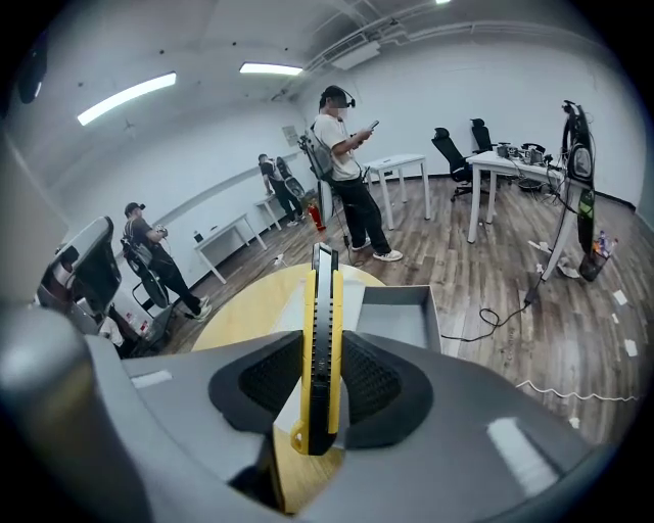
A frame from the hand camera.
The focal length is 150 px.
Query: From where this photo was taken, how far away is the round yellow table at 251,306 in metres?
Result: 0.41
Query: Looking at this photo, what's the depth of pixel 450,279 in metres?
Result: 0.90
Query: From this vantage point, how far off is pixel 246,301 in metres?
Result: 0.44
